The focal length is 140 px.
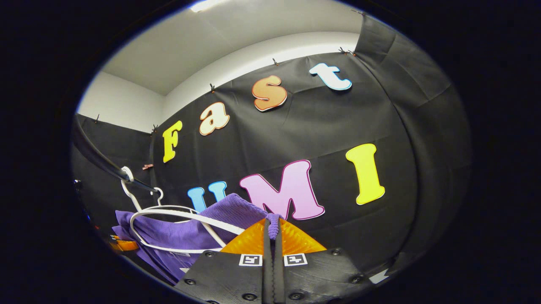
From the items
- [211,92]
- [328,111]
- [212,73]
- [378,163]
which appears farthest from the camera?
[212,73]

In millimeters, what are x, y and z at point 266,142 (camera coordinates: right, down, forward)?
(-24, -65, 624)

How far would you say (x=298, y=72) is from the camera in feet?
2.189

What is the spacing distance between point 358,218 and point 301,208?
0.281m

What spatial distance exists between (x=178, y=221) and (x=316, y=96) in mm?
1278

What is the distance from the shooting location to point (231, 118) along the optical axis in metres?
0.715

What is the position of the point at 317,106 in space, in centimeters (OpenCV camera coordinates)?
(22.4, -27.0, 59.8)

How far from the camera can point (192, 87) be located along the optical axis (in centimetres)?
133.6

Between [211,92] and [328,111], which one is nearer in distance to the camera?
[328,111]

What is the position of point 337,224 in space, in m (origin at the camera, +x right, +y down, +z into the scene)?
(0.289, 0.347, 0.478)

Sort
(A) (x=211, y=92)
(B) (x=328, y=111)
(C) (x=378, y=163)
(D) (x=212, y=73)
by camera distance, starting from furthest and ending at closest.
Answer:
(D) (x=212, y=73) → (A) (x=211, y=92) → (B) (x=328, y=111) → (C) (x=378, y=163)

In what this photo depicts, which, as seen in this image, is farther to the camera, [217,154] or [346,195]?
[217,154]

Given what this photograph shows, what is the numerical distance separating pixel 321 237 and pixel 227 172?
1.904 ft

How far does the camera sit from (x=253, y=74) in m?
0.754

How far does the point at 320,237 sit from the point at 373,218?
275 millimetres

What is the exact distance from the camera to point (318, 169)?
1.783 feet

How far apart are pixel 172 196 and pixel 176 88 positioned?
1.873 metres

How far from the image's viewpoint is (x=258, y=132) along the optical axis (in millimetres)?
645

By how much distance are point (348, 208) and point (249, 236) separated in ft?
1.812

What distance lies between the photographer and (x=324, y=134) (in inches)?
22.18

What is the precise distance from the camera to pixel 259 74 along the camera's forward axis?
740 millimetres

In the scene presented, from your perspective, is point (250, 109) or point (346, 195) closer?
point (346, 195)

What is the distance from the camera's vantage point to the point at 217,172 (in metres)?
0.673
